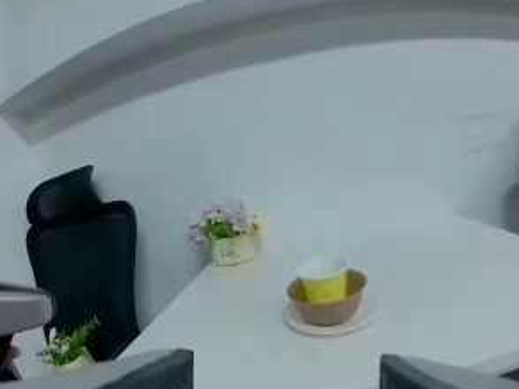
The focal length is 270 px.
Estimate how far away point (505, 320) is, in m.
0.271
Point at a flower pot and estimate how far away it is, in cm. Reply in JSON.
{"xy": [233, 251], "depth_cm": 72.9}
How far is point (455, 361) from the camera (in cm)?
23.8
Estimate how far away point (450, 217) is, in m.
0.753
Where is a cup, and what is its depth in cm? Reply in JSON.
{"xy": [324, 276], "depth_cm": 36.7}
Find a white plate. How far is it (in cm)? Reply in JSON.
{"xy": [372, 304], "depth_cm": 38.8}
